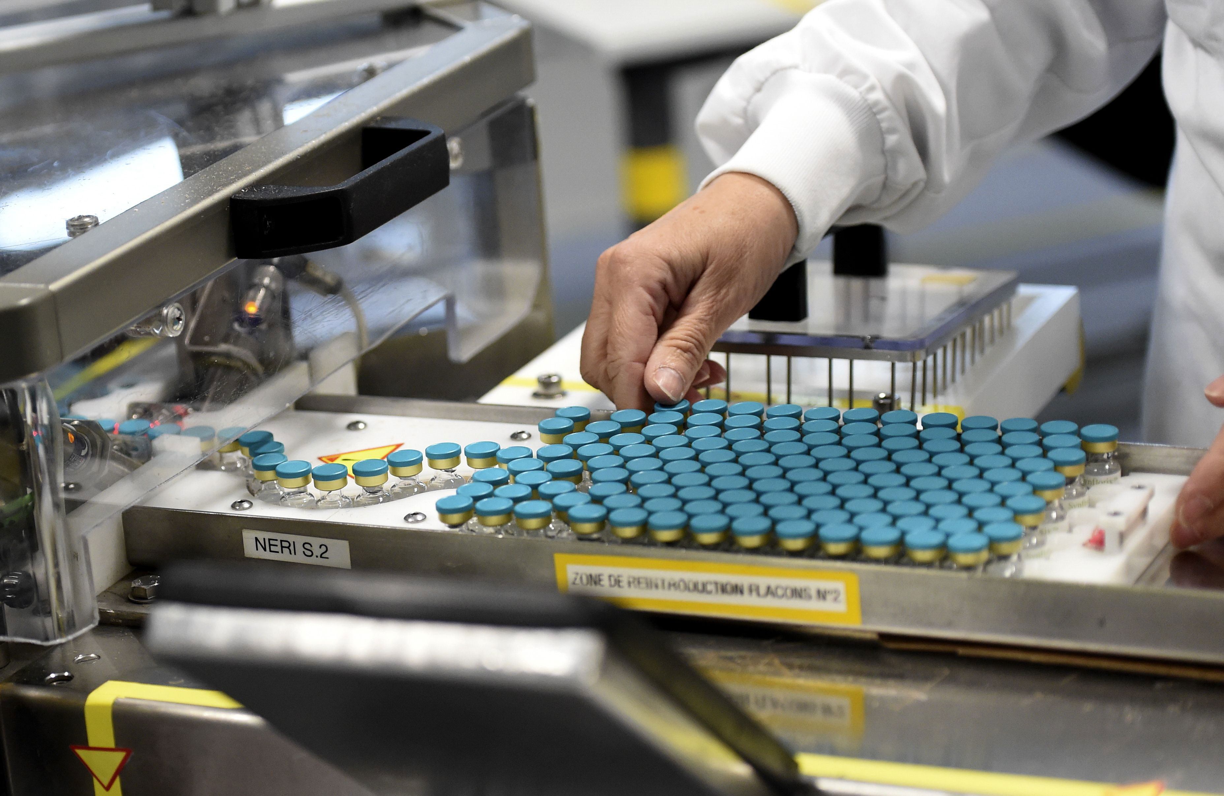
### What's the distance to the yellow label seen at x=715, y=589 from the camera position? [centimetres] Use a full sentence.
The yellow label seen at x=715, y=589 sits 75.3 centimetres from the camera.

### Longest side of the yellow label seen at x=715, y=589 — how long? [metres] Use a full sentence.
The maximum extent of the yellow label seen at x=715, y=589 is roughly 0.117 metres.

